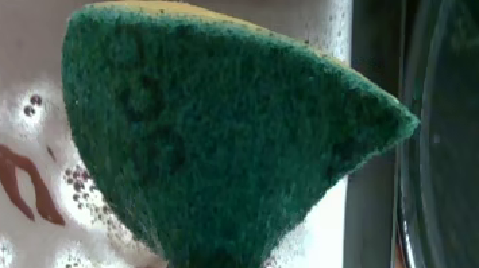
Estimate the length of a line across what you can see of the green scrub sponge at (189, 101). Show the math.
Physical size ≈ 5.3 cm
Edge pixels: (88, 5), (307, 214)
Size in the image = √((307 - 88)² + (214 - 5)²) = 303 px
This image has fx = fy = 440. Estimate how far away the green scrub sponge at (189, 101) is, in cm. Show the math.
Distance = focal length · physical size / size in the image = 440 · 5.3 / 303 = 7.7 cm
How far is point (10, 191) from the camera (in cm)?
15.4
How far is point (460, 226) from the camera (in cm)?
16.5
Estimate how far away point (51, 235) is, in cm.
15.5
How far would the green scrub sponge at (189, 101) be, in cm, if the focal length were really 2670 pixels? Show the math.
Distance = focal length · physical size / size in the image = 2670 · 5.3 / 303 = 46.7 cm
